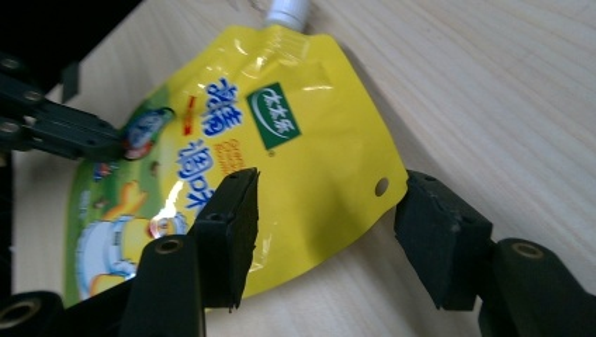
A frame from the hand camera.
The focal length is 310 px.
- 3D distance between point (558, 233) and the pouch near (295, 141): 10.1 centimeters
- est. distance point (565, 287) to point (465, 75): 10.5 centimeters
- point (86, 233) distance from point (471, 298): 19.2 centimeters
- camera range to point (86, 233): 17.4 centimeters
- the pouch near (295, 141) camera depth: 13.4 centimeters
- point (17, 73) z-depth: 17.5 centimeters
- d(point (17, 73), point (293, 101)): 16.4 centimeters
